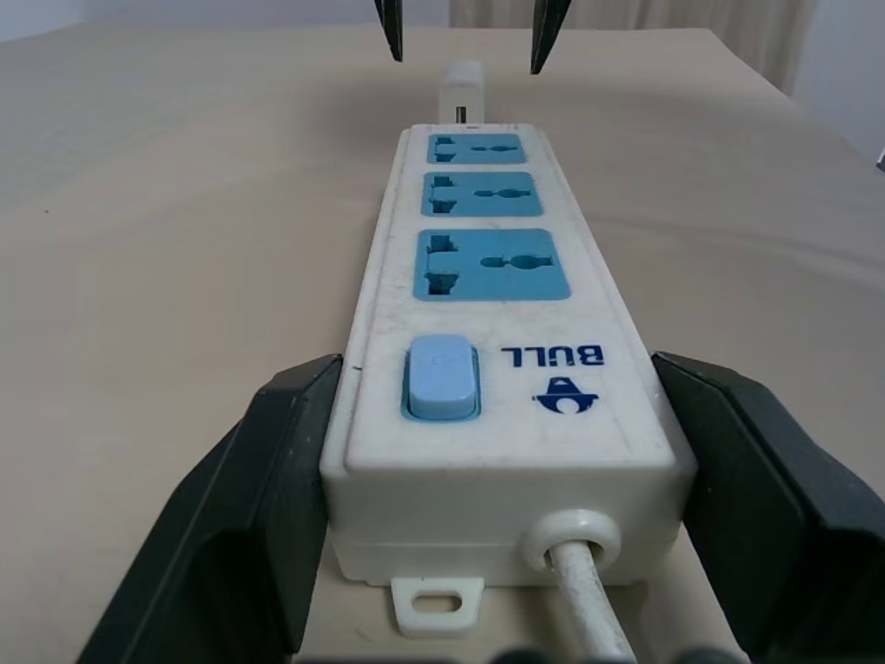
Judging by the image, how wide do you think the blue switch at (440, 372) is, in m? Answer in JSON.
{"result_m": 0.011}
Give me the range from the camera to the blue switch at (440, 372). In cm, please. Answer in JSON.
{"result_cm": 8.8}
